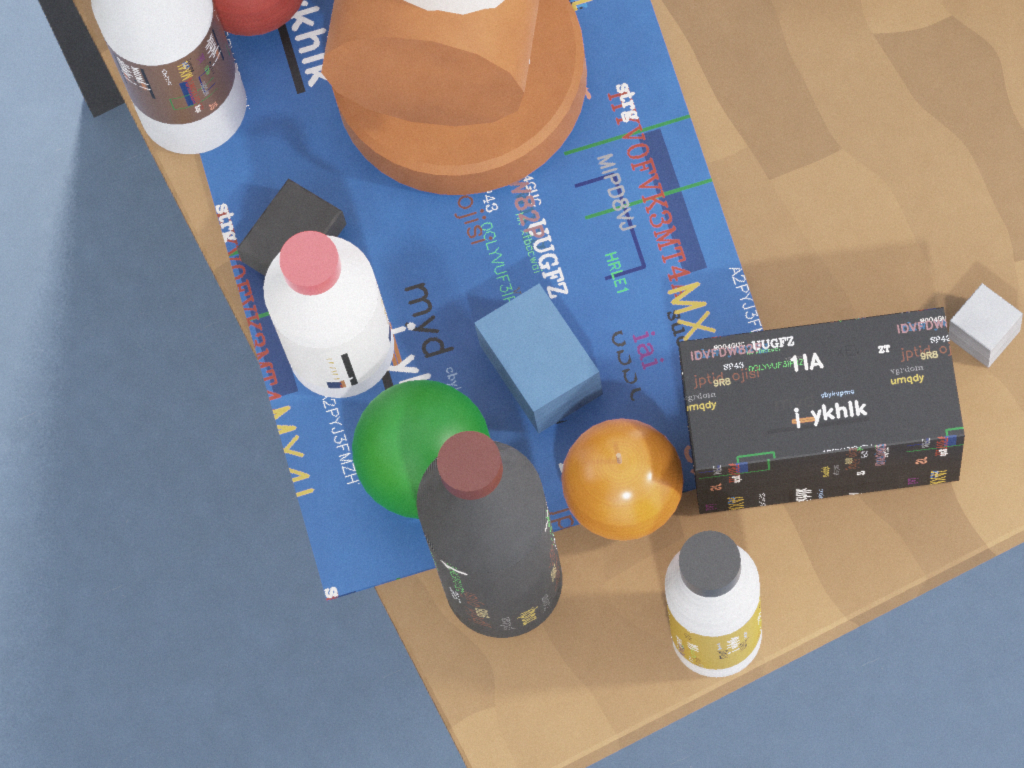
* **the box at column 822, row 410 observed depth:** 1.76 metres
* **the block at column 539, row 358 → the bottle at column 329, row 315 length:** 0.12 metres
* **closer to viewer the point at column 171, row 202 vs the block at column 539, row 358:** the block at column 539, row 358
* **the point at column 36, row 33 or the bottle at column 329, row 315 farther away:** the point at column 36, row 33
